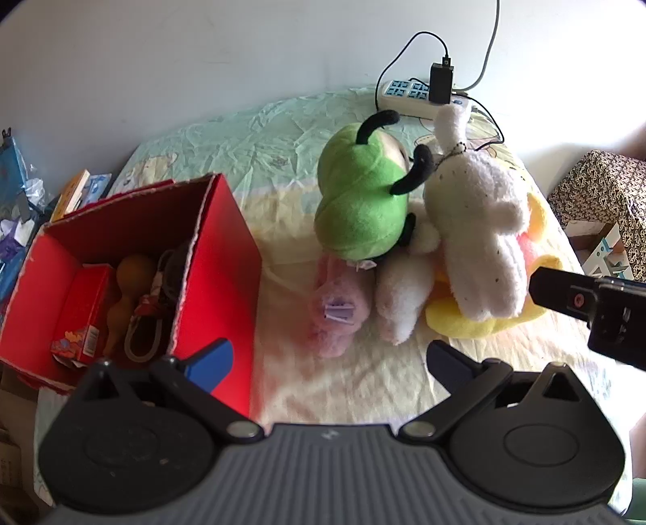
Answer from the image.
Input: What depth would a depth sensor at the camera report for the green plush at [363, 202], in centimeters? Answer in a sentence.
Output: The green plush at [363, 202] sits about 17.1 centimeters away.
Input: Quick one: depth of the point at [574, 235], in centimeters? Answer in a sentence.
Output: The camera is 91.6 centimeters from the point at [574, 235].
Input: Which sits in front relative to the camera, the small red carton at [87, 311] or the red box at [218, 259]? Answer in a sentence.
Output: That would be the red box.
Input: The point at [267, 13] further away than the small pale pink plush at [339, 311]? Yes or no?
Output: yes
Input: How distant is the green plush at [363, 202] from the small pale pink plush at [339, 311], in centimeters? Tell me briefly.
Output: Best guess: 7.5 centimeters.
